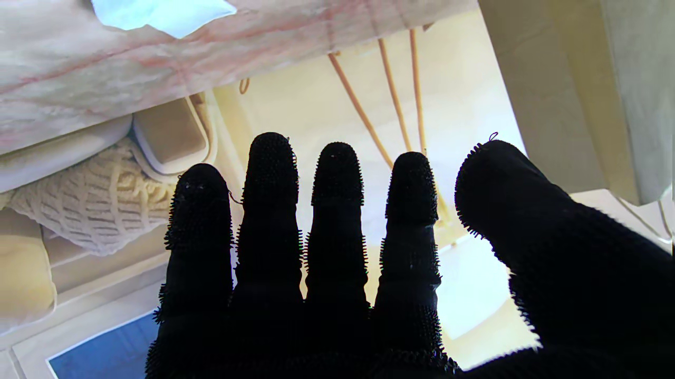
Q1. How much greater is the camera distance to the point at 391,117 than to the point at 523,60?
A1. Approximately 0.304 meters.

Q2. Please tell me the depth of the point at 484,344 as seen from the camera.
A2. Depth: 0.605 meters.

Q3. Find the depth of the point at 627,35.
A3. Close to 0.207 meters.

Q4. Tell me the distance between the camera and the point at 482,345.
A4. 0.604 meters from the camera.

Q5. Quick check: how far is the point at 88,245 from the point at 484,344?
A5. Looks like 0.750 meters.

